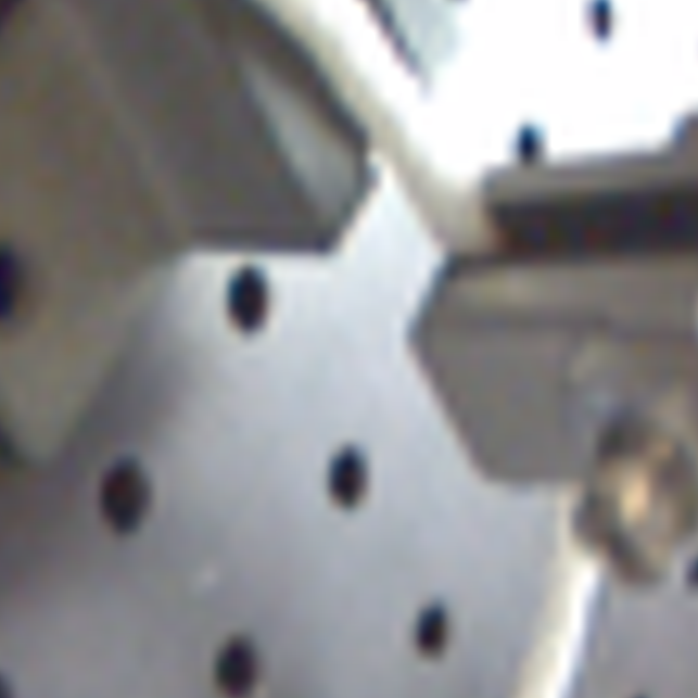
The distance from the camera to the surface at (171, 564) is 158 millimetres.
The offset in depth of the surface at (513, 691) relative to the surface at (196, 349) is 24 millimetres.
In this photo, of the surface at (158, 95) and the surface at (399, 209), the one closer to the camera is the surface at (158, 95).
From the surface at (171, 564) to the surface at (272, 539) it is 16 millimetres.
Looking through the camera, the surface at (272, 539) is about 168 millimetres away.
The distance from the camera to the surface at (171, 361) is 156 millimetres.
